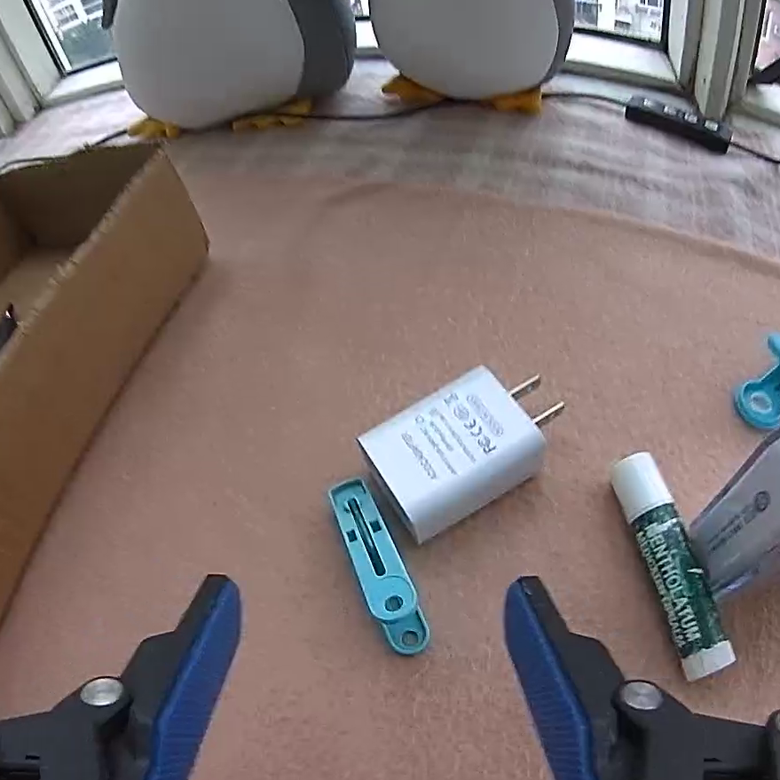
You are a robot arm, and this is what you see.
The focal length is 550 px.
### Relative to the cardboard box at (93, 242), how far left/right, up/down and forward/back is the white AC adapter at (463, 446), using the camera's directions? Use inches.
Right by 5.1 inches / down by 2.9 inches / back by 0.6 inches.

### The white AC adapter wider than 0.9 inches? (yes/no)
Yes.

